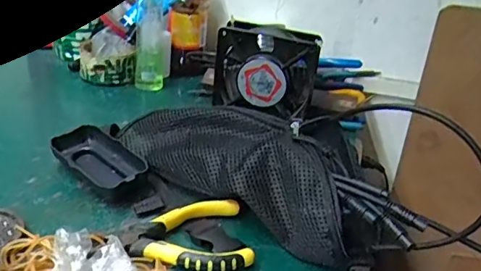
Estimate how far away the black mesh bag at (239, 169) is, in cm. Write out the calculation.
Endpoints: (122, 128), (344, 260)
Real size ≈ 23.8 cm
Apparent size = √((344 - 122)² + (260 - 128)²) = 258 px
Focal length ≈ 490 px
Distance = focal length · real size / apparent size = 490 · 23.8 / 258 = 45.2 cm
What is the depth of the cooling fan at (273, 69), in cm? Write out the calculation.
Endpoints: (214, 61), (315, 80)
Real size ≈ 12.4 cm
Apparent size = √((315 - 214)² + (80 - 61)²) = 103 px
Distance = focal length · real size / apparent size = 490 · 12.4 / 103 = 59.0 cm
